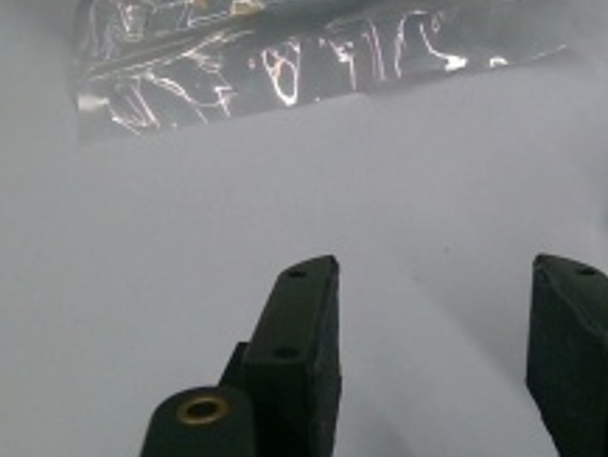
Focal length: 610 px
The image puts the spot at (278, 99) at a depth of 23 cm.
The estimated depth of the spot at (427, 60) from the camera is 23 cm.
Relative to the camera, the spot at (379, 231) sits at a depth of 18 cm.
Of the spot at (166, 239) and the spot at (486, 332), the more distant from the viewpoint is the spot at (166, 239).
